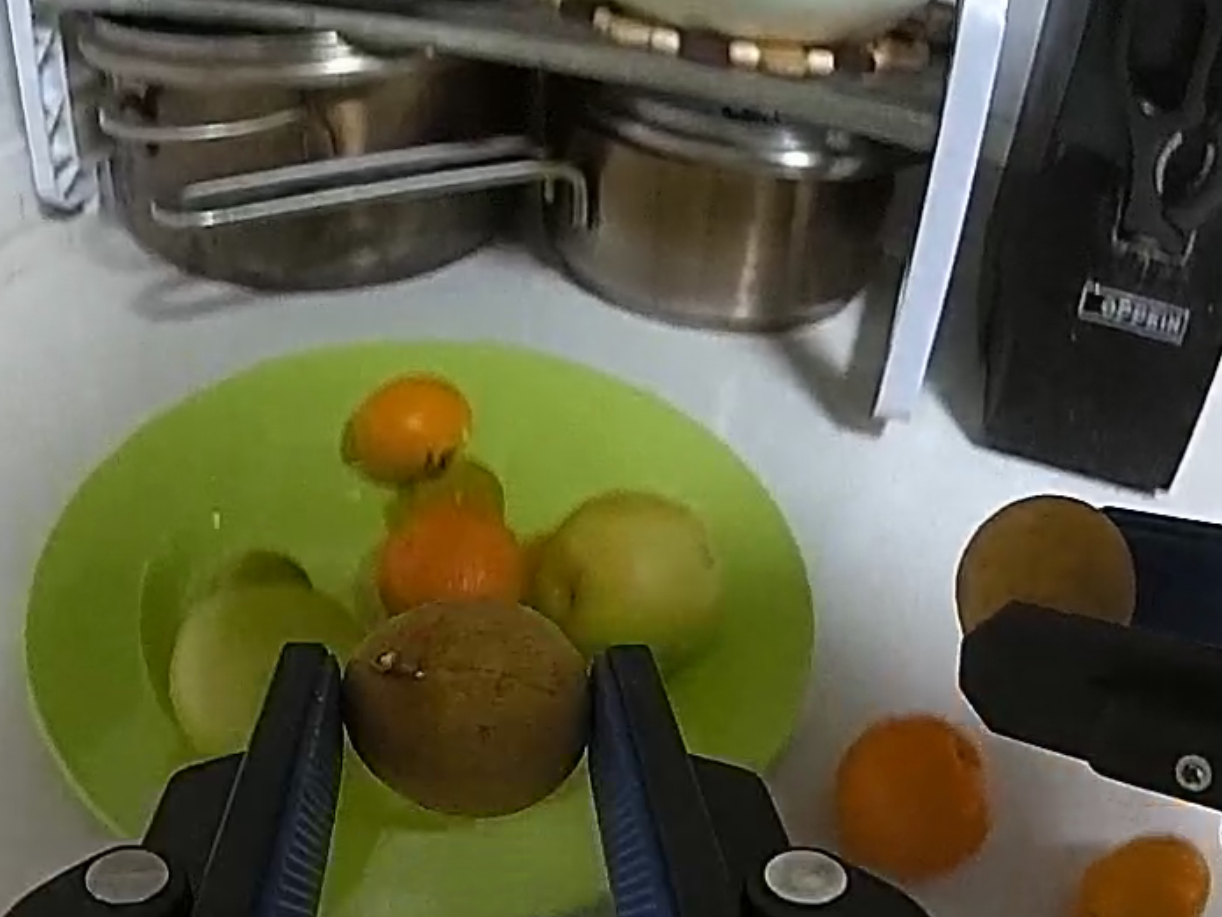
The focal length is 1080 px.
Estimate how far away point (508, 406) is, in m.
0.367
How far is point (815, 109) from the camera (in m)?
0.316
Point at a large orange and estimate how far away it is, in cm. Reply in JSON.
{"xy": [910, 782], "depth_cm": 22.4}
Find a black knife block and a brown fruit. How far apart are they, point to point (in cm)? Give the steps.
Black knife block: at (1105, 329), depth ≈ 33.0 cm
Brown fruit: at (471, 701), depth ≈ 11.3 cm
Difference in the image plane ≈ 23.1 cm
Depth difference = 33.0 - 11.3 = 21.7 cm
Straight-line distance = √(difference in the image plane² + depth difference²) = √(23.1² + 21.7²) = 31.7 cm
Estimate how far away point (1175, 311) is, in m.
0.316
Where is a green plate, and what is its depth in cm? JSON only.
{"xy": [227, 471], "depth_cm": 34.3}
